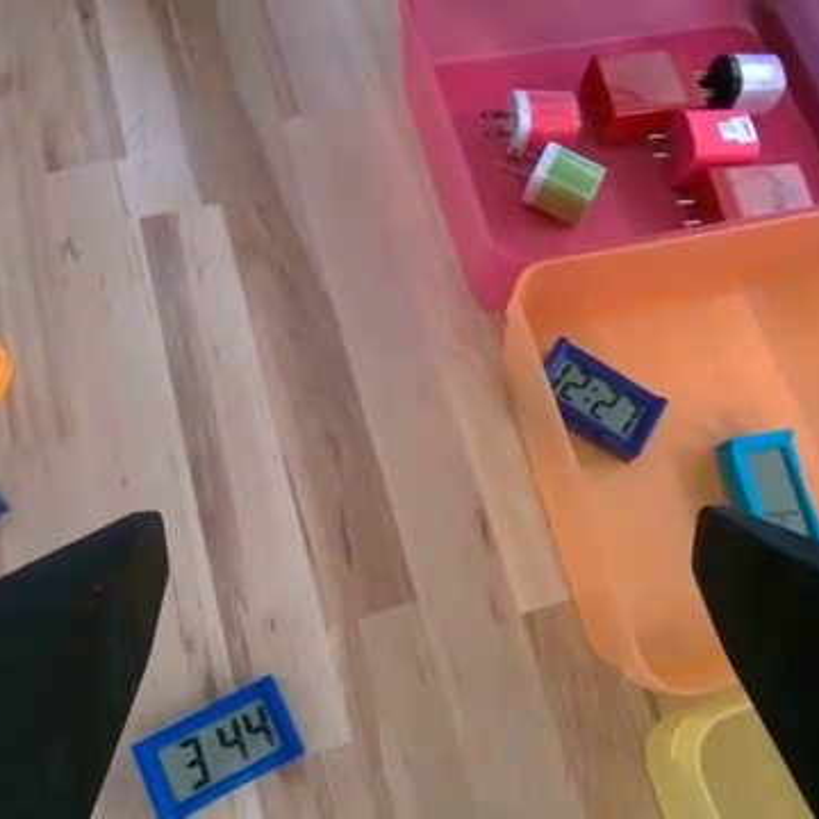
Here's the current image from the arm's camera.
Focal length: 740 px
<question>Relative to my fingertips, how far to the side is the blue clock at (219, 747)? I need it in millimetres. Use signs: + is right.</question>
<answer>-74</answer>
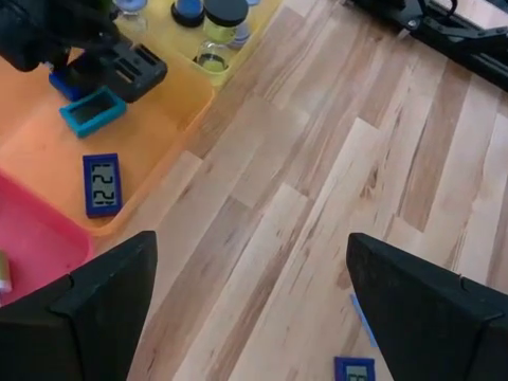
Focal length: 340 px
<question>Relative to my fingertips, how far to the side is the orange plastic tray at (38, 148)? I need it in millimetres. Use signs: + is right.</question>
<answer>-199</answer>
